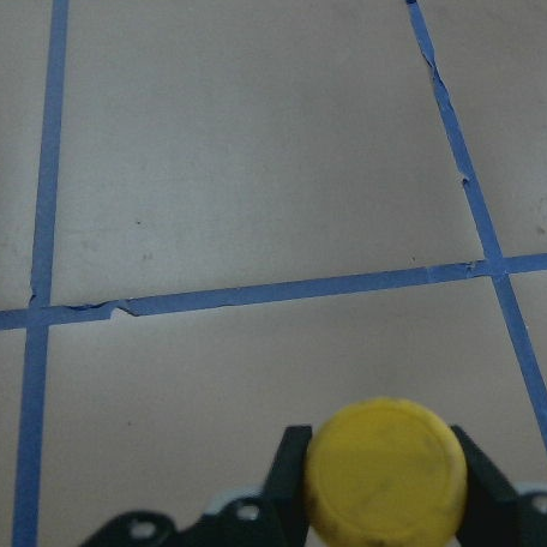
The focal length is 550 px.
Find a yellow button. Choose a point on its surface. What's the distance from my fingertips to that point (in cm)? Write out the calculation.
Where the fingertips would meet: at (374, 464), depth ≈ 16.0 cm
Yellow button: at (386, 484), depth ≈ 12.9 cm
Ahead = object depth - fingertip depth = 12.9 - 16.0 = -3.1 cm
Right of the fingertips ≈ 0.1 cm
Down from the fingertips ≈ -0.7 cm
Distance = sqrt(ahead^2 + right^2 + down^2) = sqrt((-3.1)^2 + 0.1^2 + (-0.7)^2) = 3.2 cm
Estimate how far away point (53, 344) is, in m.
0.271
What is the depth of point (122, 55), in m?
0.358
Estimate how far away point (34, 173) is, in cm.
31.3
